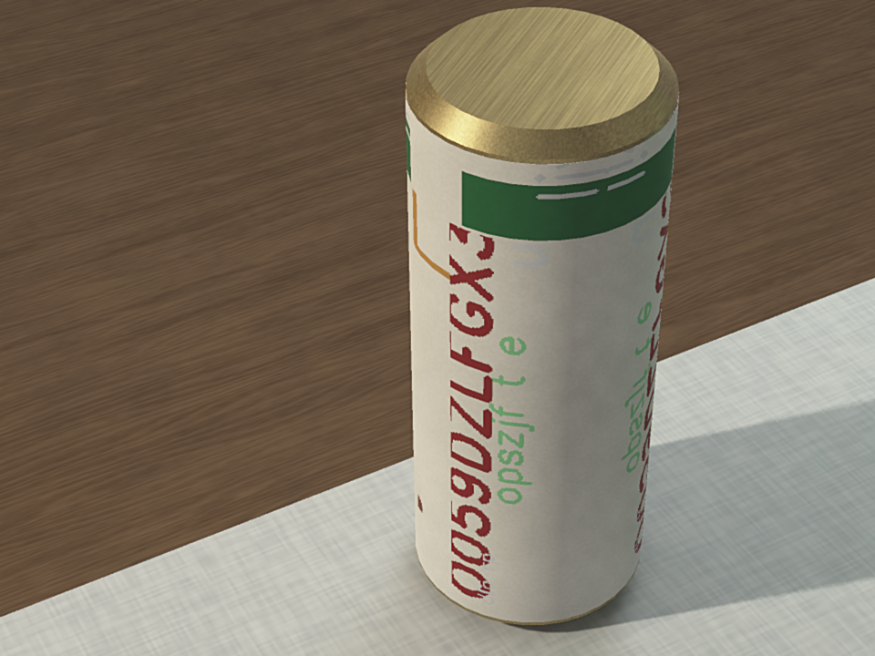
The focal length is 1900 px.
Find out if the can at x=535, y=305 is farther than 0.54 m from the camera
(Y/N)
N
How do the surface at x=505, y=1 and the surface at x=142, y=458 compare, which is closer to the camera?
the surface at x=142, y=458
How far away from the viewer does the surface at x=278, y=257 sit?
2.05 m
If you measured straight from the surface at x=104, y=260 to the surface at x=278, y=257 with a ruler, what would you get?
0.19 m
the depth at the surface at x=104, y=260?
2.05 m
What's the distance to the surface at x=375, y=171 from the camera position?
2.18 m
